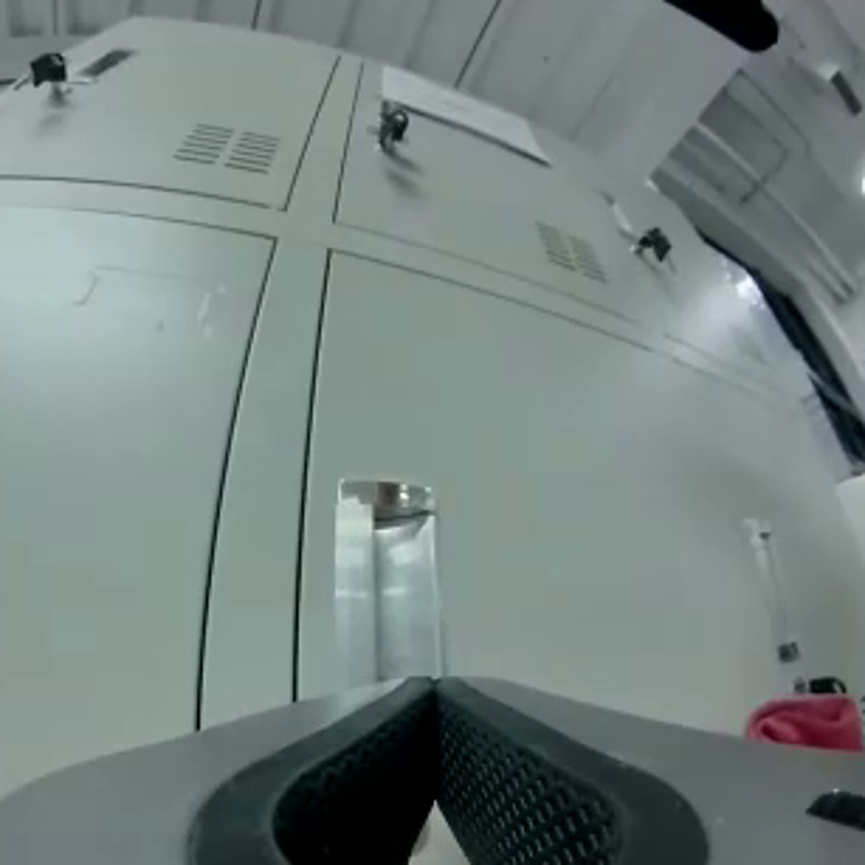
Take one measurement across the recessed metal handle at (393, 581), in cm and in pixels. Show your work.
Actual size ≈ 4.1 cm
Opposite edges: (335, 584), (439, 579)
Apparent size = √((439 - 335)² + (584 - 579)²) = 104 px
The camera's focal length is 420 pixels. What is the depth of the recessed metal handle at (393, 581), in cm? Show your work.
Depth = focal length × actual size / apparent size = 420 × 4.1 / 104 = 16.6 cm
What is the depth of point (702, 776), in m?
0.06
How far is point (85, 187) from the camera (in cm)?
18.6
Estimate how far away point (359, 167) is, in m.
0.28
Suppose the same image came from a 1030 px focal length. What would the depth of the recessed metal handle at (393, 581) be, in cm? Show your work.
Depth = focal length × actual size / apparent size = 1030 × 4.1 / 104 = 40.6 cm
